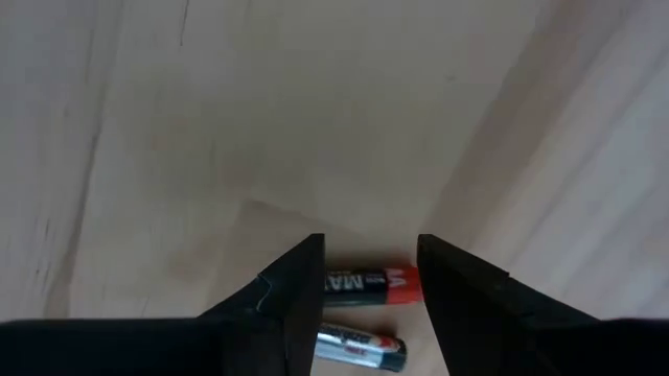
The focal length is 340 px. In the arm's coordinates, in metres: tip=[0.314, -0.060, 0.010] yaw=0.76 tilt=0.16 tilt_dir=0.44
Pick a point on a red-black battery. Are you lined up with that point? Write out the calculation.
Red-black battery: at (371, 282)
Spot straight below the gripper: (358, 219)
Error right in the image: about 0.003 m
Error up in the image: about -0.021 m
Image right, in the arm's axes = (cos(yaw), sin(yaw)) = (cos(0.76), sin(0.76)) = (0.725, 0.689)
Image up, in the arm's axes = (-sin(yaw), cos(yaw)) = (-0.689, 0.725)
Move = error right * image right + error up * image up = 0.003 * (0.725, 0.689) + (-0.021) * (-0.689, 0.725) = (0.017, -0.013) m
Target = tip + move = (0.314, -0.060) + (0.017, -0.013) = (0.331, -0.073) m
Length of the move = sqrt(0.017^2 + (-0.013)^2) = 0.021 m
Lined up (within 0.02 m)? 0.021 >= 0.02, so no
